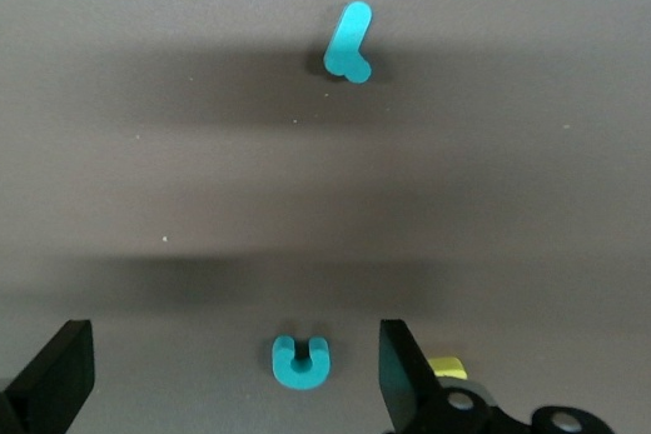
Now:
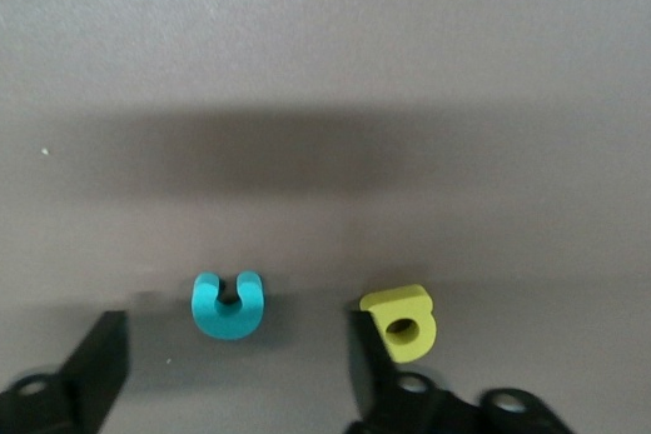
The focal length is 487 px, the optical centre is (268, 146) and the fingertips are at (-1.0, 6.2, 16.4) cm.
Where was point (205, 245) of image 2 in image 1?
[283, 314]
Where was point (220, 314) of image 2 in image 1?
[294, 368]
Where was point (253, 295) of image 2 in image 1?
[322, 357]
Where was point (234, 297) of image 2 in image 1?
[305, 355]
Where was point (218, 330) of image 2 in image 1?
[292, 381]
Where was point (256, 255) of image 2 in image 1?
[325, 326]
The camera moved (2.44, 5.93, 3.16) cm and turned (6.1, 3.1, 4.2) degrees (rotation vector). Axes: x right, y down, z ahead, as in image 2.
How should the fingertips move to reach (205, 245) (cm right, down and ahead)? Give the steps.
Same point in image 1: (283, 314)
Lens distortion: small
Without the rotation = (283, 314) rotated by (-6.1, -3.1, -4.2) degrees = (271, 374)
Disparity in y = 374 - 245 = 129 px
Pixels from centre = 374 - 146 = 228 px
Depth = (focal length * move down - pixels from centre * move ahead) / disparity = (487 * 5.93 - 228 * 3.16) / 129 = (2887.91 - 720.48) / 129 = 2167.43 / 129 = 16.8 cm
Right of the camera = (x - centre x) * depth / focal length = (205 - 268) * 16.8 / 487 = -2.2 cm
Down from the camera = (y - centre y) * depth / focal length = (245 - 146) * 16.8 / 487 = 3.4 cm
From the fingertips = (right, down, depth) - fingertips = (-2.2, 3.4, 16.8) - (-1.0, 6.2, 16.4) = (-1.2, -2.8, 0.4) cm
Between the fingers? no
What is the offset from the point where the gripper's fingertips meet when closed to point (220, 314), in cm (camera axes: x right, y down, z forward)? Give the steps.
Same point in image 1: (294, 368)
Lens distortion: small
Without the rotation = (294, 368) rotated by (-6.1, -3.1, -4.2) degrees = (287, 432)
Disparity in y = 432 - 314 = 118 px
Pixels from centre = 432 - 146 = 286 px
Depth = (focal length * move down - pixels from centre * move ahead) / disparity = (487 * 5.93 - 286 * 3.16) / 118 = (2887.91 - 903.76) / 118 = 1984.15 / 118 = 16.8 cm
Right of the camera = (x - centre x) * depth / focal length = (220 - 268) * 16.8 / 487 = -1.7 cm
Down from the camera = (y - centre y) * depth / focal length = (314 - 146) * 16.8 / 487 = 5.8 cm
From the fingertips = (right, down, depth) - fingertips = (-1.7, 5.8, 16.8) - (-1.0, 6.2, 16.4) = (-0.7, -0.4, 0.4) cm
Between the fingers? maybe
